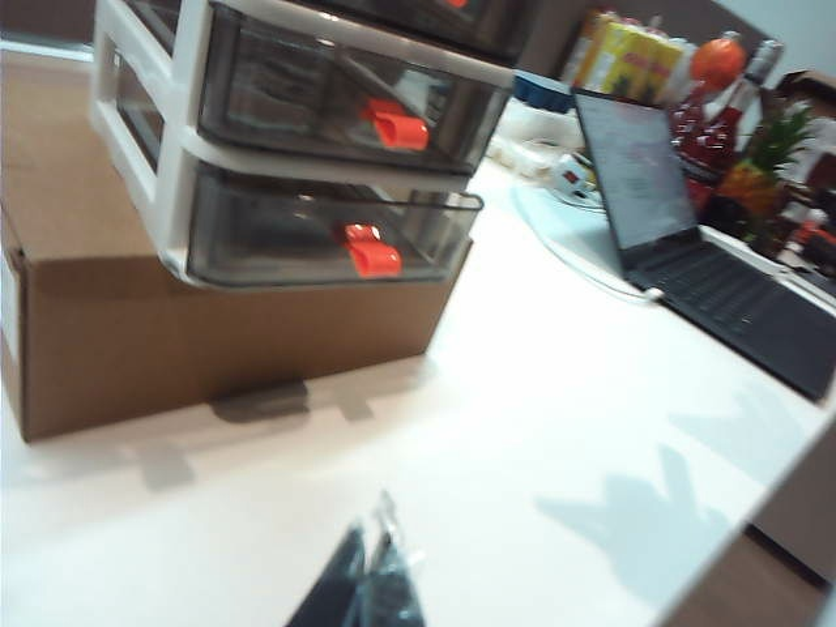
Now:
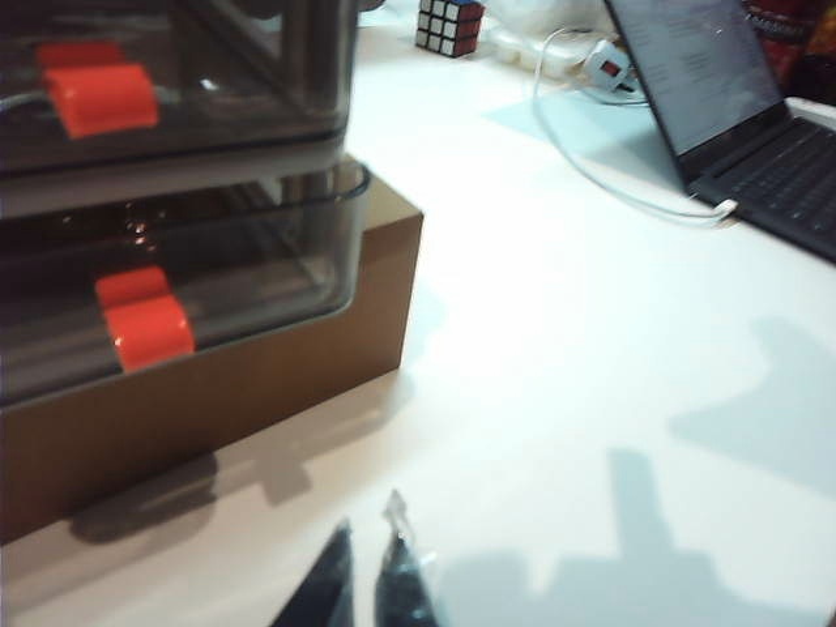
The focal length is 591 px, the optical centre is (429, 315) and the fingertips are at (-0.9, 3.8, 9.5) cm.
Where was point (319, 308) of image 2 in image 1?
[435, 276]
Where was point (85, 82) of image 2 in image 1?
[401, 123]
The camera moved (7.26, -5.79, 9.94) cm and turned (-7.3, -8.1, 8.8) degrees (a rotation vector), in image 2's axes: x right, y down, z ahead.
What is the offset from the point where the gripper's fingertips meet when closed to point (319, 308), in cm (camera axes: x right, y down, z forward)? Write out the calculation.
Match in image 1: (435, 276)
Lens distortion: small
Without the rotation = (435, 276) rotated by (7.3, 8.1, -8.8) degrees = (508, 192)
Parallax in x = 508 - 319 = 189 px
Pixels from centre = 508 - 429 = 79 px
Depth = (focal length · move right - pixels from centre · move ahead) / parallax = (591 · 7.26 - 79 · 9.94) / 189 = (4290.66 - 785.26) / 189 = 3505.4 / 189 = 18.5 cm
Right of the camera = (x - centre x) · depth / focal length = (319 - 429) · 18.5 / 591 = -3.4 cm
Down from the camera = (y - centre y) · depth / focal length = (308 - 315) · 18.5 / 591 = -0.2 cm
Offset = (right, down, depth) - fingertips = (-3.4, -0.2, 18.5) - (-0.9, 3.8, 9.5) = (-2.5, -4.0, 9.0) cm
Between the fingers? no
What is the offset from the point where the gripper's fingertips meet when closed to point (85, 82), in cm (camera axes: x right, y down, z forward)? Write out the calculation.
Match in image 1: (401, 123)
Lens distortion: small
Without the rotation = (401, 123) rotated by (7.3, 8.1, -8.8) degrees = (449, 36)
Parallax in x = 449 - 85 = 364 px
Pixels from centre = 449 - 429 = 20 px
Depth = (focal length · move right - pixels from centre · move ahead) / parallax = (591 · 7.26 - 20 · 9.94) / 364 = (4290.66 - 198.8) / 364 = 4091.86 / 364 = 11.2 cm
Right of the camera = (x - centre x) · depth / focal length = (85 - 429) · 11.2 / 591 = -6.5 cm
Down from the camera = (y - centre y) · depth / focal length = (82 - 315) · 11.2 / 591 = -4.4 cm
Offset = (right, down, depth) - fingertips = (-6.5, -4.4, 11.2) - (-0.9, 3.8, 9.5) = (-5.6, -8.2, 1.7) cm
Between the fingers? no
